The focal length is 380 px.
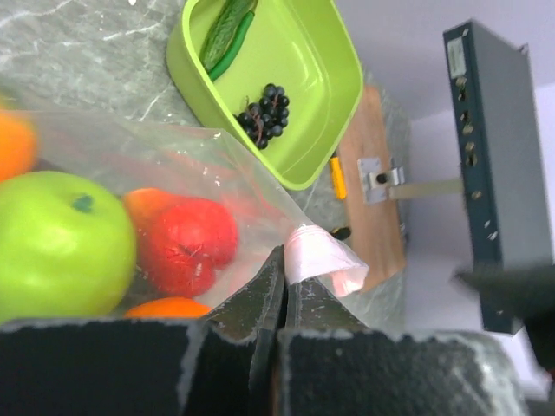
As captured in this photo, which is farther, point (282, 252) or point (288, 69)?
point (288, 69)

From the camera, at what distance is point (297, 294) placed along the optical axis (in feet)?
0.310

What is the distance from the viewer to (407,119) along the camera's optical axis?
1.033m

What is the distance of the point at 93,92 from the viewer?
407 millimetres

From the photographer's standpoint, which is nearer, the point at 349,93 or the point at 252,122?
the point at 252,122

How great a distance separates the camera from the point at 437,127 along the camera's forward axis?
996 millimetres

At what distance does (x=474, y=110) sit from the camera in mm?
493

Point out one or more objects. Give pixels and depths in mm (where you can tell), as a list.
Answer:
- green apple (37, 247)
- pink strip (319, 256): 120 mm

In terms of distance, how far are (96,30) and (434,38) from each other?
649 millimetres

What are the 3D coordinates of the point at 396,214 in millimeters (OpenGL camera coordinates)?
(292, -16, -893)

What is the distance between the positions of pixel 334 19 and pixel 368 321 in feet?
1.919

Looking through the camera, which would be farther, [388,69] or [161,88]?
[388,69]

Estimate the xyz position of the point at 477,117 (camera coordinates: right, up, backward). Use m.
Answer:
(0.274, 0.124, -0.491)

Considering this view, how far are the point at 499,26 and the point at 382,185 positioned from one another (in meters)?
0.388

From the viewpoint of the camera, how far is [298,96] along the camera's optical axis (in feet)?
2.179

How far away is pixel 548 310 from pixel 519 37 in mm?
703

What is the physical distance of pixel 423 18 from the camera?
720 millimetres

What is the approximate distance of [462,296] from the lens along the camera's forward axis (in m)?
0.835
